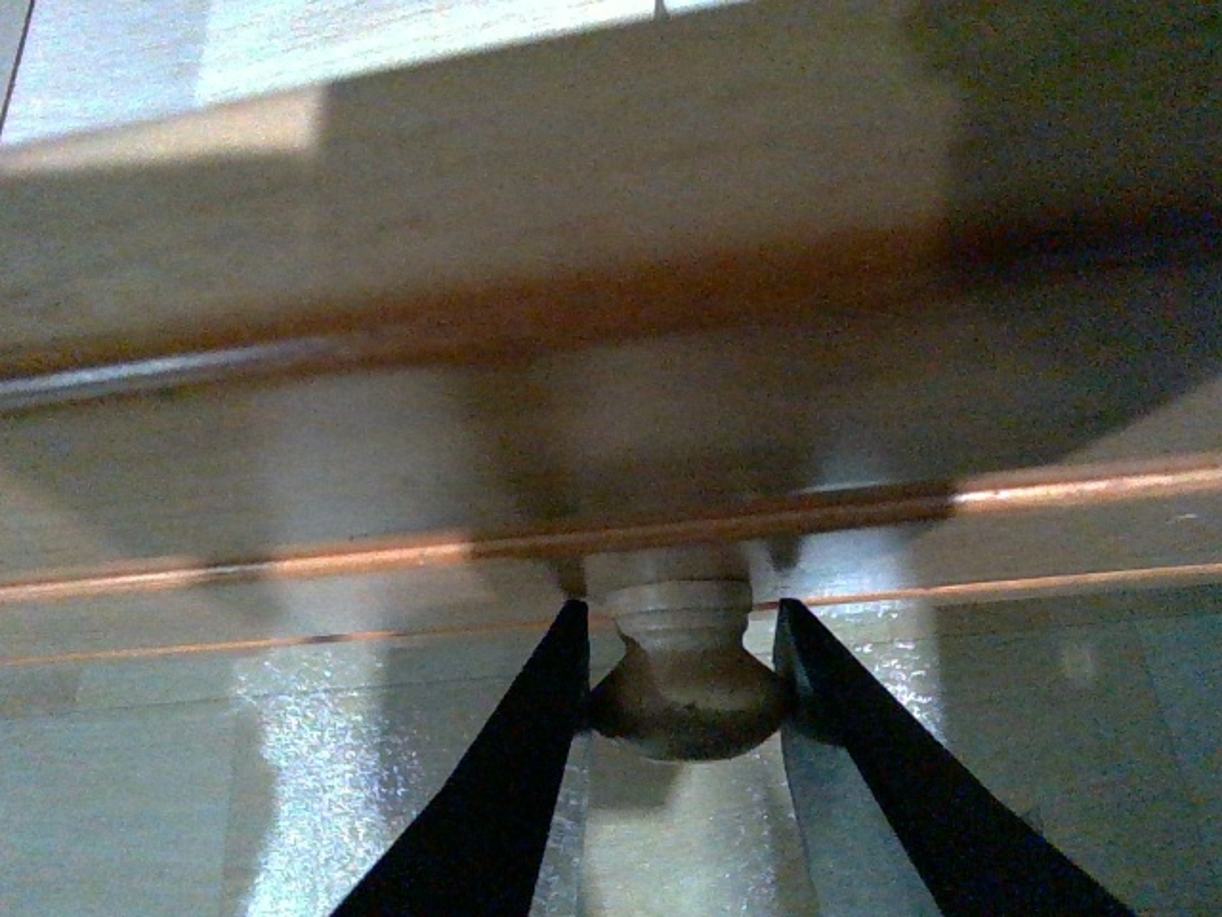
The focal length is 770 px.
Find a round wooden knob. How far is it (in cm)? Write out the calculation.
Position in the image: (684, 696)
Opposite edges: (689, 581), (689, 759)
Apparent span = 759 - 581 = 178 px
Real span ~ 1.9 cm
Depth = focal length * real span / apparent span = 770 * 1.9 / 178 = 8.2 cm
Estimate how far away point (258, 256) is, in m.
0.057
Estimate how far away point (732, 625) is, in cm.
8.8
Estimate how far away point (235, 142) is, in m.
0.062
